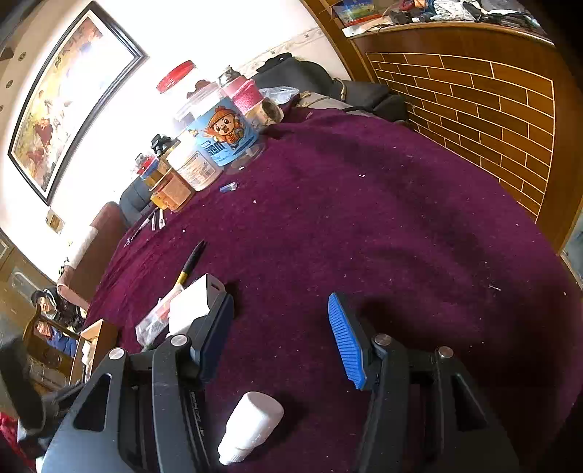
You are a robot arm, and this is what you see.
[INFO] camera-to-surface at [409, 194] distance (millimeters): 149
[INFO] front-most of the surface at [439, 250], the small white bottle @ [251, 422]: small white bottle @ [251, 422]
[INFO] depth separation the surface at [293, 287] to the surface at [140, 76] (millimeters): 903
[INFO] estimated depth of the surface at [290, 209] (millimeters): 235
[INFO] depth order the surface at [299, 229] vs the surface at [231, 75] - farther: surface at [231, 75]
